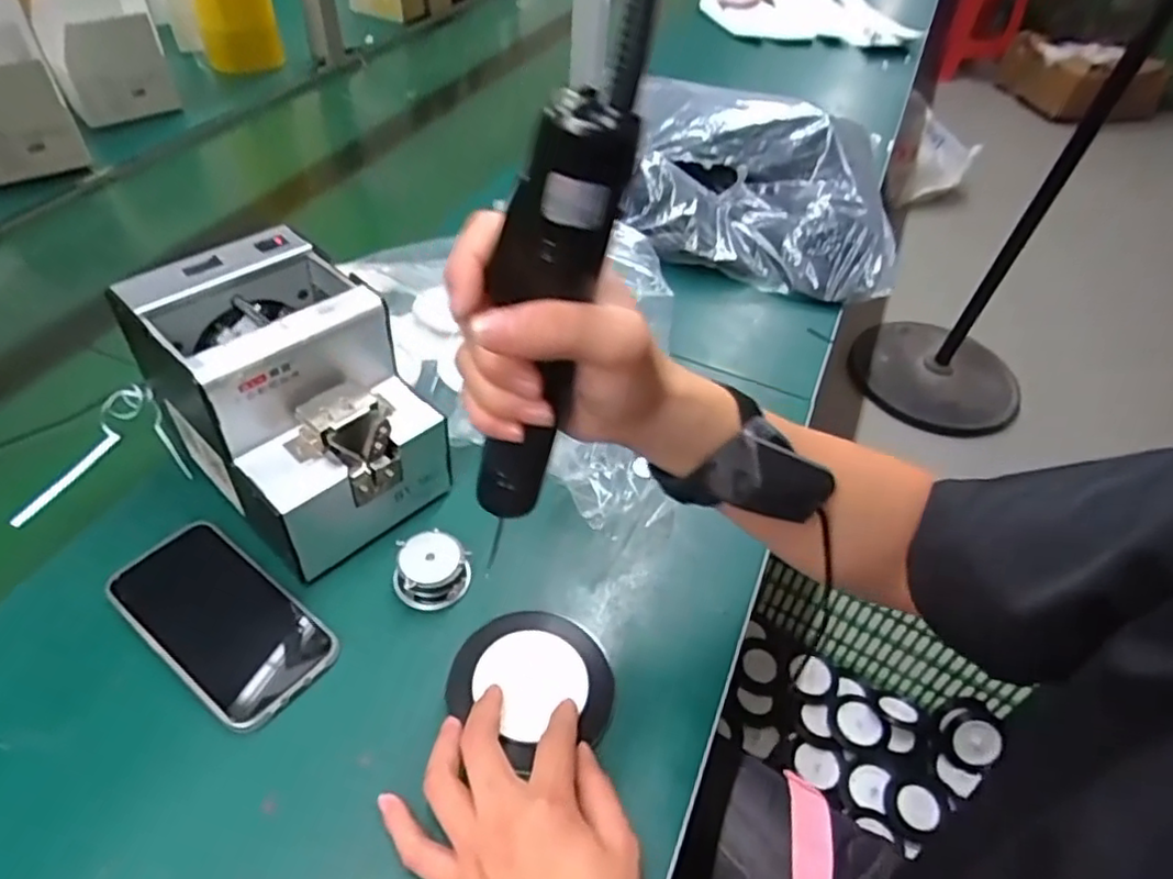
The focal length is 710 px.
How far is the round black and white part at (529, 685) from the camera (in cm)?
44.0
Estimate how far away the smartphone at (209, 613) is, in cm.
44.9
